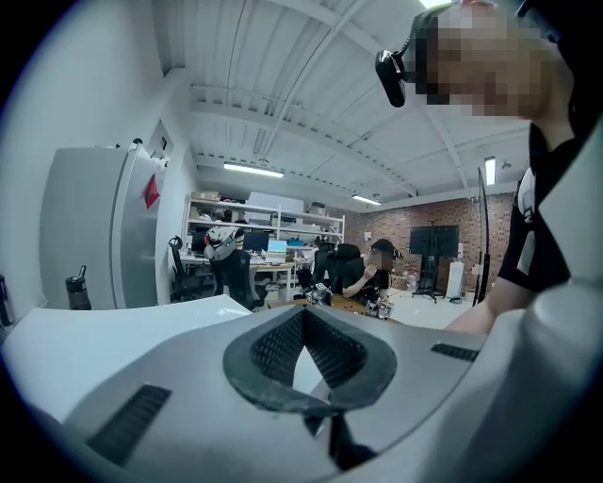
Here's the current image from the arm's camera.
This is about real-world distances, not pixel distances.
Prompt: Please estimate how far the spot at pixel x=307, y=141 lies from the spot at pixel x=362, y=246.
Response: Best guess: 4.18 meters.

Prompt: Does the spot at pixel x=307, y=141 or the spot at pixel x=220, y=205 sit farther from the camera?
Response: Farther: the spot at pixel x=220, y=205

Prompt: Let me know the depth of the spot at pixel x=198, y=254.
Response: About 2.33 meters from the camera.

